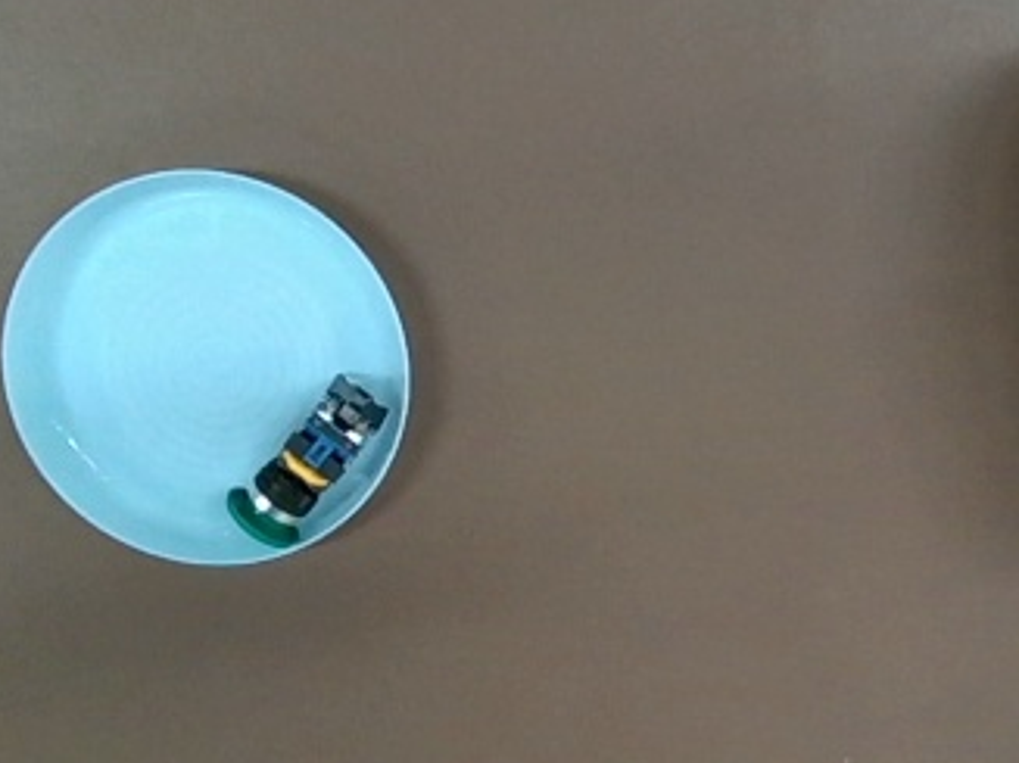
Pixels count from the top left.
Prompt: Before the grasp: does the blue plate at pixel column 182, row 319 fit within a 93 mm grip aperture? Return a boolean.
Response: false

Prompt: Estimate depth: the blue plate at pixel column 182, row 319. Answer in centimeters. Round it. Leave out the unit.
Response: 56

